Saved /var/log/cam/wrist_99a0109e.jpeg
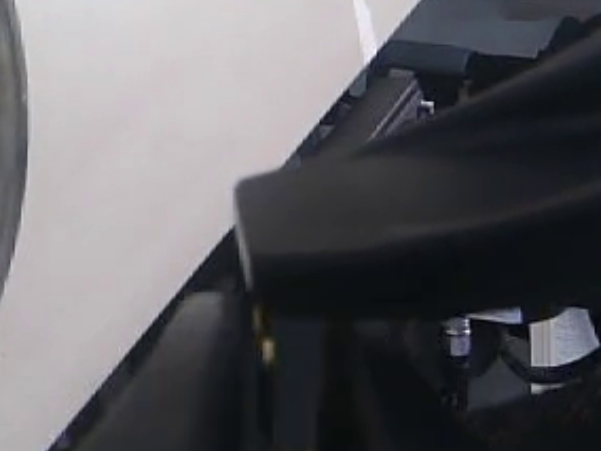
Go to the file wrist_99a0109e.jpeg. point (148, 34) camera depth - 0.369 m
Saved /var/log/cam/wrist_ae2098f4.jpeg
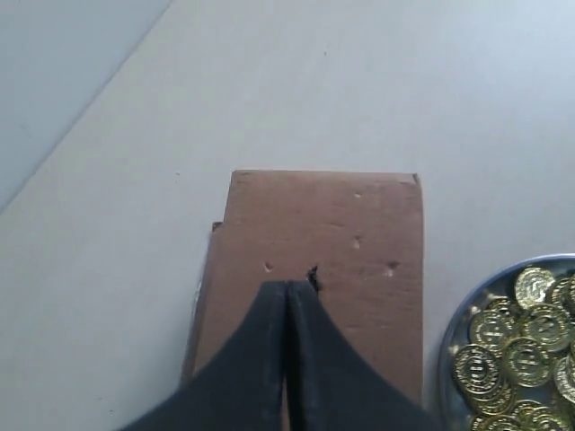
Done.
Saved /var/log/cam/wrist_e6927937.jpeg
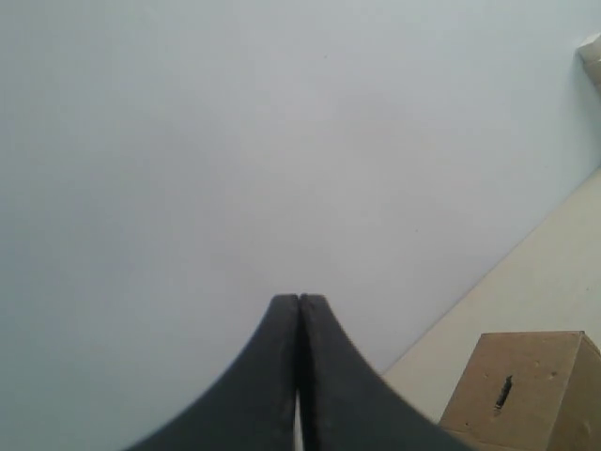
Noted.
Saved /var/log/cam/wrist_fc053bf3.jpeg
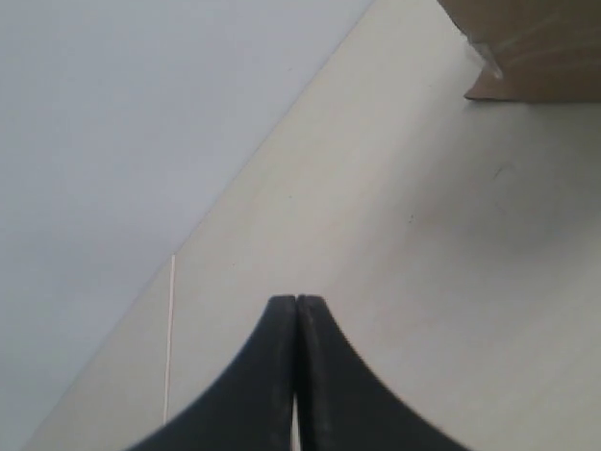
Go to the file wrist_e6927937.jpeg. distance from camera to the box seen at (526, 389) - 0.496 m
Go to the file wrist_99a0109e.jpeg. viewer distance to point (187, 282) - 0.409 m
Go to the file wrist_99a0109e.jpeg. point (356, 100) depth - 0.551 m
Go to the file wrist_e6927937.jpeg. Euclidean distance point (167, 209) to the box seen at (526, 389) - 0.542 m
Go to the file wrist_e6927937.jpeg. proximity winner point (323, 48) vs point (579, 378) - point (579, 378)
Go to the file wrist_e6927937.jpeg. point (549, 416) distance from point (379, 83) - 0.569 m
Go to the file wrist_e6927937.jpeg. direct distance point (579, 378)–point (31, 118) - 0.764 m
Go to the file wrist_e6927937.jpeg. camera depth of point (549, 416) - 0.452 m
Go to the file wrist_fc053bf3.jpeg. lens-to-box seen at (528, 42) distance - 0.260 m
